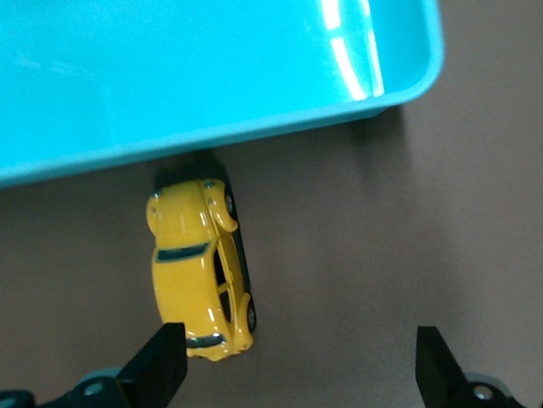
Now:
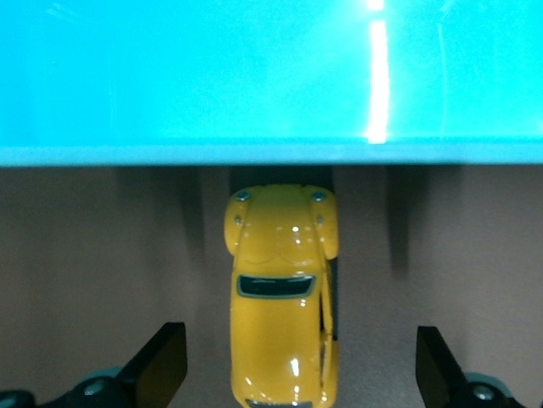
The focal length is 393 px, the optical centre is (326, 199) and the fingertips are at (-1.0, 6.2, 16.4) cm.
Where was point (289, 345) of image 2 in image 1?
[194, 293]
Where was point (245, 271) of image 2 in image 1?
[161, 246]
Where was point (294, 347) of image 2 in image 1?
[198, 294]
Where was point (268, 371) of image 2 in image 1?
[181, 314]
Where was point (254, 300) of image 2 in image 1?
[166, 264]
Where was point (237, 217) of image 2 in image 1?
[153, 209]
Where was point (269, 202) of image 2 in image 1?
[174, 195]
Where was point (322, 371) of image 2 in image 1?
[226, 310]
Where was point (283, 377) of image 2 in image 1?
[193, 317]
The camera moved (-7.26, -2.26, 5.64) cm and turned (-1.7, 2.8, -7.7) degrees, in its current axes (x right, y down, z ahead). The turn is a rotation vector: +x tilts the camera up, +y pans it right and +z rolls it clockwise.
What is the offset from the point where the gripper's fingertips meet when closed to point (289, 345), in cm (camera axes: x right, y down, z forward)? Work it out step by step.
Same point in image 1: (194, 293)
Lens distortion: small
Corrected for the turn = (194, 293) rotated by (1.7, -2.8, 7.7) degrees = (162, 262)
Shift in x = 162 − 289 = -127 px
Pixels from centre = 162 − 326 = -164 px
Depth = (focal length × move right − pixels from centre × move ahead) / shift = (393 × (-7.26) − (-164) × 5.64) / (-127) = (-2853.18 − (-924.96)) / (-127) = -1928.22 / (-127) = 15.2 cm
Right of the camera = (x − centre x) × depth / focal length = (289 − 326) × 15.2 / 393 = -1.4 cm
Down from the camera = (y − centre y) × depth / focal length = (345 − 199) × 15.2 / 393 = 5.6 cm
Offset = (right, down, depth) − fingertips = (-1.4, 5.6, 15.2) − (-1.0, 6.2, 16.4) = (-0.4, -0.6, -1.2) cm
If I closed now, would that point be between the fingertips? yes
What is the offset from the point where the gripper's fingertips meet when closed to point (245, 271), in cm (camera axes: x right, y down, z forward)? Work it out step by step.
Same point in image 1: (161, 246)
Lens distortion: small
Corrected for the turn = (161, 246) rotated by (1.7, -2.8, 7.7) degrees = (134, 211)
Shift in x = 134 − 245 = -111 px
Pixels from centre = 134 − 326 = -192 px
Depth = (focal length × move right − pixels from centre × move ahead) / shift = (393 × (-7.26) − (-192) × 5.64) / (-111) = (-2853.18 − (-1082.88)) / (-111) = -1770.3 / (-111) = 15.9 cm
Right of the camera = (x − centre x) × depth / focal length = (245 − 326) × 15.9 / 393 = -3.3 cm
Down from the camera = (y − centre y) × depth / focal length = (271 − 199) × 15.9 / 393 = 2.9 cm
Offset = (right, down, depth) − fingertips = (-3.3, 2.9, 15.9) − (-1.0, 6.2, 16.4) = (-2.3, -3.3, -0.5) cm
If I closed now, would that point be between the fingertips? no
